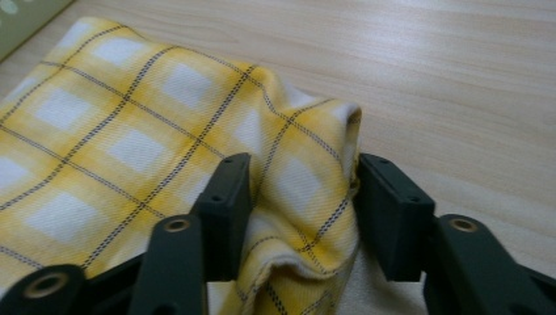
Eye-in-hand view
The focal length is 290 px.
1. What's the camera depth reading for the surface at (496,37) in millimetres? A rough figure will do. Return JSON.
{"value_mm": 143}
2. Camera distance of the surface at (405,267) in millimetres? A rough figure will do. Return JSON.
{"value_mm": 73}
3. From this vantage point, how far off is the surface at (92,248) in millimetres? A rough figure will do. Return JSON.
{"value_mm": 95}
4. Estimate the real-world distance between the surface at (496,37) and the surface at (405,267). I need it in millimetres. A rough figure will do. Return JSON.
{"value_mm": 137}
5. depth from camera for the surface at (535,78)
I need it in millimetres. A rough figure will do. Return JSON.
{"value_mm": 127}
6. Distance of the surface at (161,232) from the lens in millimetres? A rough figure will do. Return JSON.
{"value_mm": 62}
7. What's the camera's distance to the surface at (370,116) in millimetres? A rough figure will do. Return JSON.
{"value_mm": 132}
